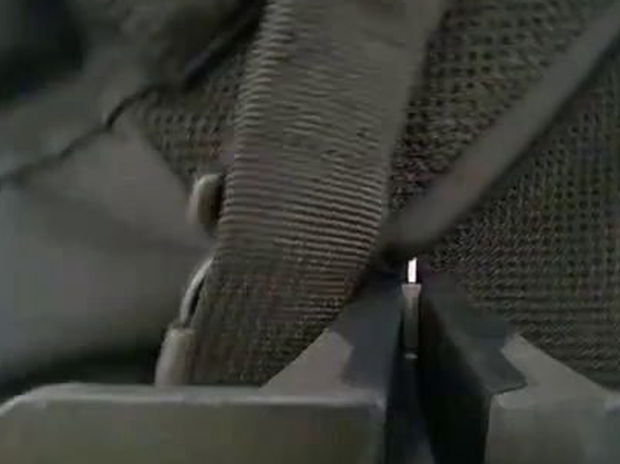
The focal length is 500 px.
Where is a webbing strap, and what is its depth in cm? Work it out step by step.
Position in the image: (354, 6)
Opposite edges: (233, 133), (388, 176)
Apparent span = √((388 - 233)² + (176 - 133)²) = 161 px
Physical span ≈ 3.4 cm
Distance = focal length × physical span / apparent span = 500 × 3.4 / 161 = 10.6 cm
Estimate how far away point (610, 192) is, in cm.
12.9
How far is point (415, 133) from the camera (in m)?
0.117
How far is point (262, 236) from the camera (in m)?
0.098
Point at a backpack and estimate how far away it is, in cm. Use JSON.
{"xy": [365, 204], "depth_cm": 10.7}
